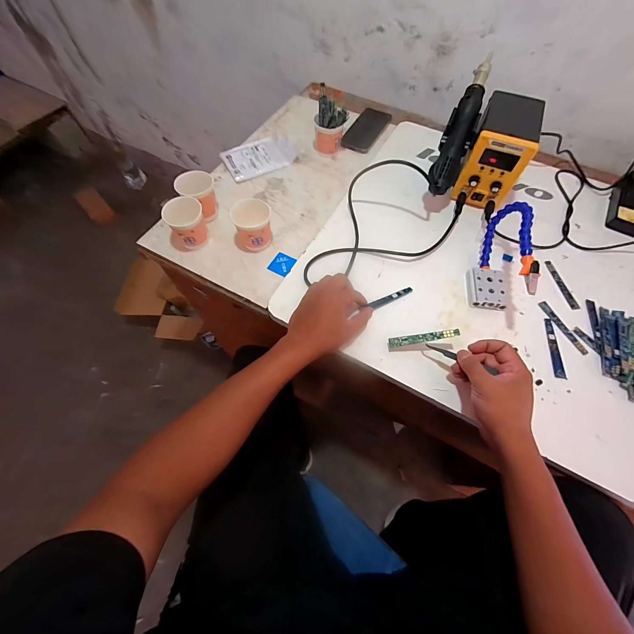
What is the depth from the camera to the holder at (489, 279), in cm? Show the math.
Edge pixels: (503, 207), (503, 310)
True size across the view ~ 16.8 cm
Size in the image = 310 - 207 = 103 px
Focal length ~ 300 px
Depth = focal length * true size / size in the image = 300 * 16.8 / 103 = 48.9 cm
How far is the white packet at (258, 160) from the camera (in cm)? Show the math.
Edge pixels: (226, 169), (294, 145)
True size across the view ~ 16.6 cm
Size in the image = sqrt((294 - 226)**2 + (169 - 145)**2) = 72 px
Depth = focal length * true size / size in the image = 300 * 16.6 / 72 = 69.2 cm
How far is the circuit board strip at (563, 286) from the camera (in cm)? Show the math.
Edge pixels: (545, 261), (576, 309)
True size across the view ~ 10.2 cm
Size in the image = sqrt((576 - 545)**2 + (309 - 261)**2) = 57 px
Depth = focal length * true size / size in the image = 300 * 10.2 / 57 = 53.7 cm
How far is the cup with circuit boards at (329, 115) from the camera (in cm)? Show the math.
Edge pixels: (325, 85), (315, 150)
True size across the view ~ 14.5 cm
Size in the image = sqrt((325 - 315)**2 + (150 - 85)**2) = 66 px
Depth = focal length * true size / size in the image = 300 * 14.5 / 66 = 65.9 cm
